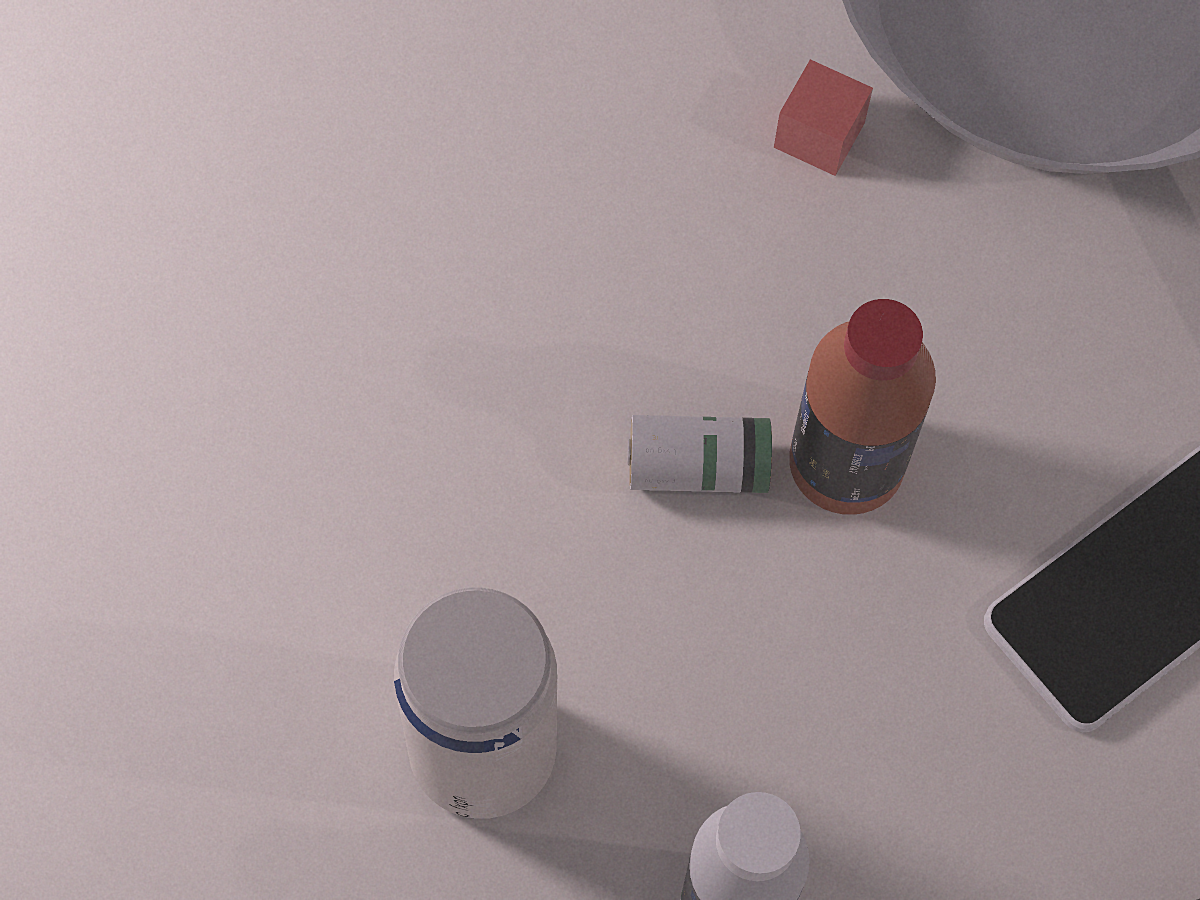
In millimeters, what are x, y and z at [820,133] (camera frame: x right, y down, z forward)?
(101, -145, 1125)

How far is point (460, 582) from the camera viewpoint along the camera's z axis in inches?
42.14

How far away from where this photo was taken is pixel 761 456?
1.062 meters

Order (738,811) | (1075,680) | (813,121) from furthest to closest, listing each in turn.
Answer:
(813,121), (1075,680), (738,811)

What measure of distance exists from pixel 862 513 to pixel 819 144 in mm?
177

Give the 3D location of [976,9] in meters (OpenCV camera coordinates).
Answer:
(0.182, -0.213, 1.183)

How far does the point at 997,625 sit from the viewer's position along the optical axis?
3.474 ft

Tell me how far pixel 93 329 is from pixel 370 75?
0.594ft

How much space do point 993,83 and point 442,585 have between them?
0.360 metres

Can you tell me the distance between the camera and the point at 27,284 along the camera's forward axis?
3.679 ft

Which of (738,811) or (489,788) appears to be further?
(489,788)

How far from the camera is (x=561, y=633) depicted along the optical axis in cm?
106.2

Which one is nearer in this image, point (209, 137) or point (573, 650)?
point (573, 650)

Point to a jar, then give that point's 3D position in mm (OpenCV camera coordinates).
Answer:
[478,702], at (-45, 94, 917)

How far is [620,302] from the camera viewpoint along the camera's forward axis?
112.4cm

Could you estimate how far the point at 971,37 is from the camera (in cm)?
117.7

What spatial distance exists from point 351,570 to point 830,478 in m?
0.212

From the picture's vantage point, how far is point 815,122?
44.28 inches
